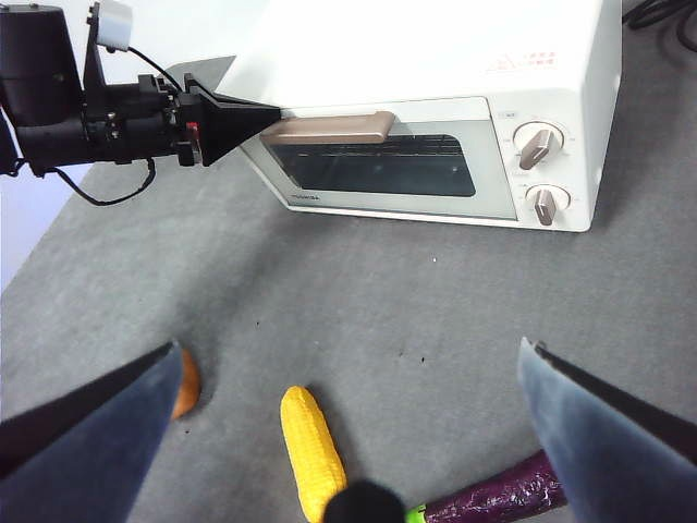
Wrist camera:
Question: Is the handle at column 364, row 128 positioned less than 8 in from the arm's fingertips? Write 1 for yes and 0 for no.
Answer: 0

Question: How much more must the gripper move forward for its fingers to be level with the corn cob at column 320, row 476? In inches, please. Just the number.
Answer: 8.5

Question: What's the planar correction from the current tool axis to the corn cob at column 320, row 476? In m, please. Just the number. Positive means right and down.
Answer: [-0.031, 0.258]

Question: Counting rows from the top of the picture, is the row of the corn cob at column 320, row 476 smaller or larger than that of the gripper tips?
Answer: larger

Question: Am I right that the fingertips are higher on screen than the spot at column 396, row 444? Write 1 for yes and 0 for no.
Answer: 1

